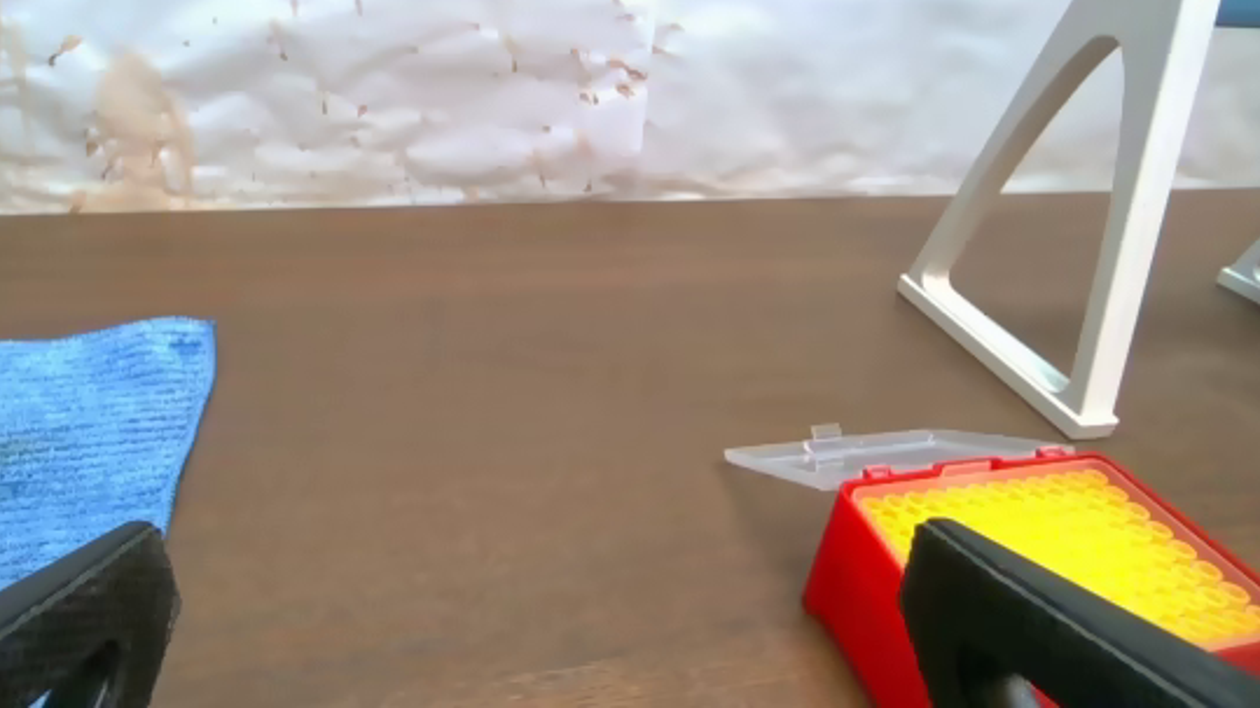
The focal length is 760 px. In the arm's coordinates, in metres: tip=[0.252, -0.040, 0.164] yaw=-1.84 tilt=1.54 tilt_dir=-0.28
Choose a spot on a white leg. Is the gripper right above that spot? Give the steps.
White leg: at (1139, 10)
Where the gripper would land: below the image
Offset right in the image ≈ 0.276 m
Offset up in the image ≈ 0.332 m
Image right, in the arm's axes = (cos(yaw), sin(yaw)) = (cos(-1.84), sin(-1.84)) = (-0.266, -0.964)
Image up, in the arm's axes = (-sin(yaw), cos(yaw)) = (0.964, -0.266)
Move = offset right × image right + offset up × image up = 0.276 × (-0.266, -0.964) + 0.332 × (0.964, -0.266) = (0.247, -0.354) m
Goal = tip + move = (0.252, -0.040) + (0.247, -0.354) = (0.499, -0.394) m
Length of the move = √(0.247² + (-0.354)²) = 0.432 m
Lined up (within 0.02 m)? 0.432 ≥ 0.02, so no
